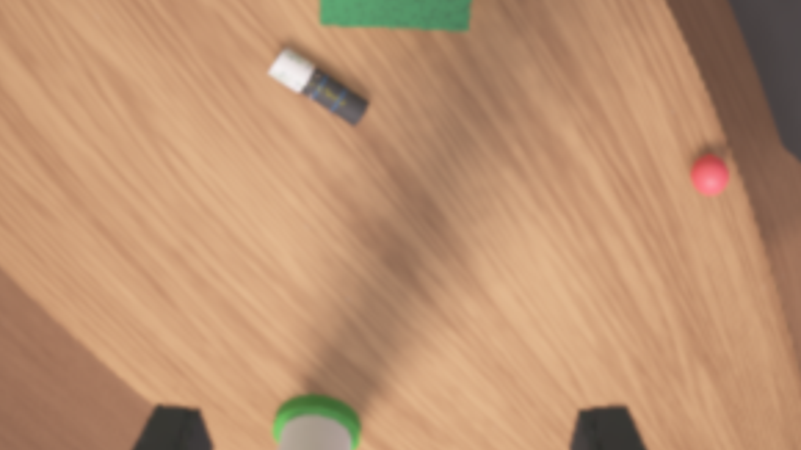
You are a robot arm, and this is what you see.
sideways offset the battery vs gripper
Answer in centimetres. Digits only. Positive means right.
-6.0
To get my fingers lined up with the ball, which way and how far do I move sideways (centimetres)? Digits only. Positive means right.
23.0
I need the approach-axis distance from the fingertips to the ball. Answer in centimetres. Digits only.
30.5
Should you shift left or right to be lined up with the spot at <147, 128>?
left
